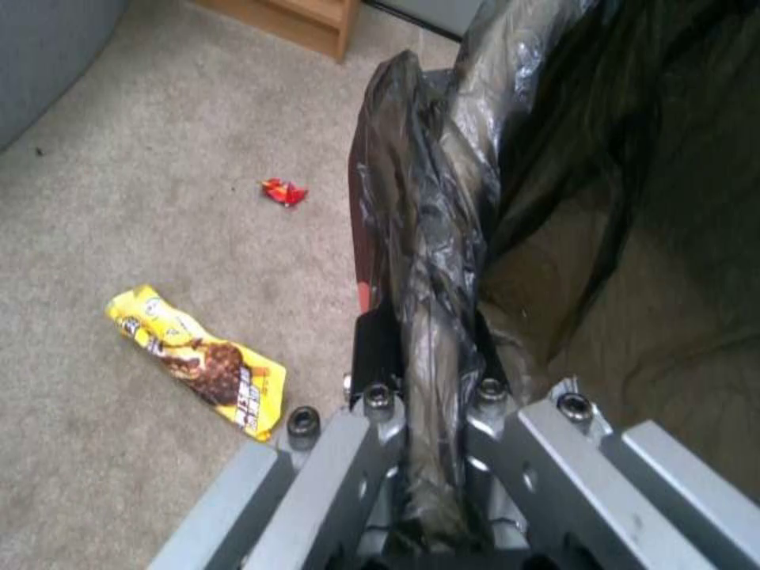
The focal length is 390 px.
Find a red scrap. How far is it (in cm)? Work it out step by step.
Pixel: (284, 191)
Edges: (262, 183), (301, 200)
Size in the image = √((301 − 262)² + (200 − 183)²) = 43 px
True size ≈ 6.4 cm
Depth = focal length × true size ÷ size in the image = 390 × 6.4 ÷ 43 = 58.0 cm
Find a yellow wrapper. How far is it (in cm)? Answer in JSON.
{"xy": [199, 360], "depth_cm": 43.7}
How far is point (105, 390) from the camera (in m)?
0.407
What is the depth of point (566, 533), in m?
0.078
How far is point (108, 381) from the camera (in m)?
0.413
